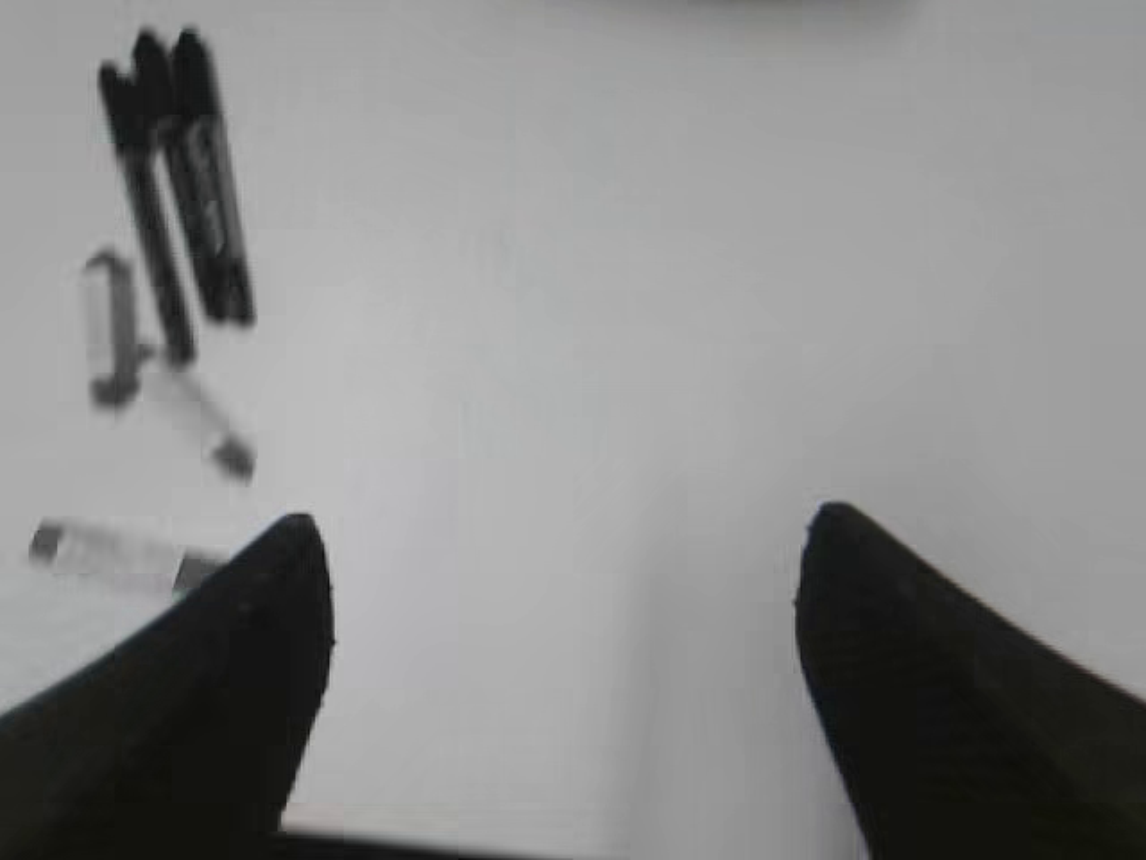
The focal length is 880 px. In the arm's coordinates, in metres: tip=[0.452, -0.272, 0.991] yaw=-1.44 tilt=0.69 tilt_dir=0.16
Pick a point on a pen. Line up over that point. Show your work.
Pen: at (120, 99)
Spot straight below the gripper: (572, 614)
Error right in the image ≈ -0.174 m
Error up in the image ≈ 0.197 m
Image right, in the arm's axes = (cos(yaw), sin(yaw)) = (cos(-1.44), sin(-1.44)) = (0.130, -0.991)
Image up, in the arm's axes = (-sin(yaw), cos(yaw)) = (0.991, 0.130)
Move = error right · image right + error up · image up = -0.174 · (0.130, -0.991) + 0.197 · (0.991, 0.130) = (0.173, 0.198) m
Goal = tip + move = (0.452, -0.272) + (0.173, 0.198) = (0.625, -0.074) m
Distance to move = √(0.173² + 0.198²) = 0.263 m
Lined up before the move (within 0.02 m)? 0.263 ≥ 0.02, so no
